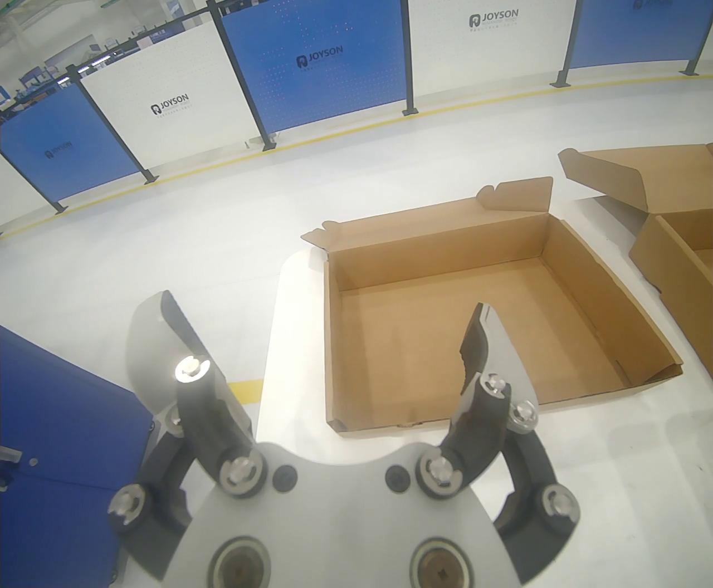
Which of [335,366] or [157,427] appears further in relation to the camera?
[157,427]

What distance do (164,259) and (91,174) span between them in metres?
2.382

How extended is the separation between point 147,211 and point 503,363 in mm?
3429

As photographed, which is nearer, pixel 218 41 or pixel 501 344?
pixel 501 344

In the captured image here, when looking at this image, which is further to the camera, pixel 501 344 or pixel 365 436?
pixel 365 436

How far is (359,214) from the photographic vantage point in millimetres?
1864

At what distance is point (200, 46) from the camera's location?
226.5cm

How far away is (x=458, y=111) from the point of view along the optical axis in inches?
101.40

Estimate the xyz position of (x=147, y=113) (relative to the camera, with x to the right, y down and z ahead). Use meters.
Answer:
(-2.112, -1.918, 2.681)

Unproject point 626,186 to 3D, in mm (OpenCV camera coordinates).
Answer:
(391, -150, 341)

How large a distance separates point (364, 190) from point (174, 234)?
1654 millimetres

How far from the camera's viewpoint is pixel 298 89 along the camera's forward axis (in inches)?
102.51

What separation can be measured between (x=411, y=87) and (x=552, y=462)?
3296 millimetres

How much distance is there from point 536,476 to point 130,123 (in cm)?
406.8

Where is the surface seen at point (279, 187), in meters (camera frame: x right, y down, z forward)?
(-0.592, -0.948, 2.368)

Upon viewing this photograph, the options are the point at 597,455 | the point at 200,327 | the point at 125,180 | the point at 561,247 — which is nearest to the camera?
the point at 597,455

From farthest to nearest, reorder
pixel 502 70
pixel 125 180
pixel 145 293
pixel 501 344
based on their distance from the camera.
pixel 125 180 → pixel 502 70 → pixel 145 293 → pixel 501 344

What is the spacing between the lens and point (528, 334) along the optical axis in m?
0.315

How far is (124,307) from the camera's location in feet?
5.844

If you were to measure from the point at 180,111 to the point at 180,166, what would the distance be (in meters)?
0.674

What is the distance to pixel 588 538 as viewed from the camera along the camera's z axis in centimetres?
19.6

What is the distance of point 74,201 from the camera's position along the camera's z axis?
342.0 cm

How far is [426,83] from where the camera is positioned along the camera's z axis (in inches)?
102.15
